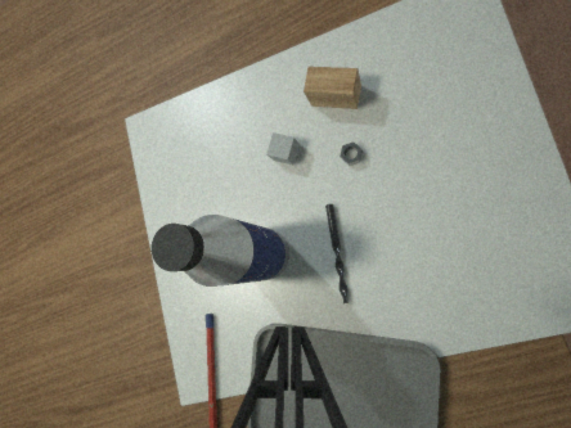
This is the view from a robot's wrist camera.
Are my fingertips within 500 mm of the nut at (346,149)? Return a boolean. True
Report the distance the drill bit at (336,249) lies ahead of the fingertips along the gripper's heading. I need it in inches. 8.5 in
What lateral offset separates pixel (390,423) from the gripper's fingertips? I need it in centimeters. Right 9.2 cm
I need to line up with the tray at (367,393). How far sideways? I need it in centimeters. Right 7.2 cm
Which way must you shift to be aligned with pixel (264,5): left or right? Left
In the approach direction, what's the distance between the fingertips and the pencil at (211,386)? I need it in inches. 7.2 in
